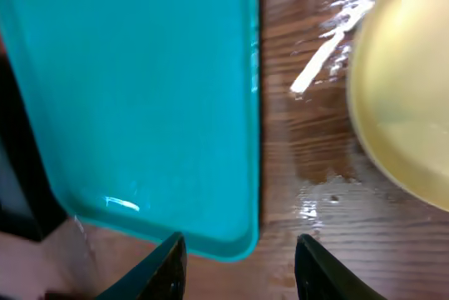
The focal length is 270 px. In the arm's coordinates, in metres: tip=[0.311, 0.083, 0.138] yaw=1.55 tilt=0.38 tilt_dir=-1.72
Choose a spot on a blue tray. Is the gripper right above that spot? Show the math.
Blue tray: at (135, 69)
Going straight down, the gripper lands at: (305, 131)
Offset right in the image ≈ -0.166 m
Offset up in the image ≈ 0.043 m
Image right, in the arm's axes = (cos(yaw), sin(yaw)) = (cos(1.55), sin(1.55)) = (0.021, 1.000)
Image up, in the arm's axes = (-sin(yaw), cos(yaw)) = (-1.000, 0.021)
Move = offset right * image right + offset up * image up = -0.166 * (0.021, 1.000) + 0.043 * (-1.000, 0.021) = (-0.046, -0.165) m
Goal = tip + move = (0.311, 0.083) + (-0.046, -0.165) = (0.265, -0.082) m
Distance to move = sqrt((-0.046)^2 + (-0.165)^2) = 0.171 m
Lined up (within 0.02 m)? 0.171 >= 0.02, so no
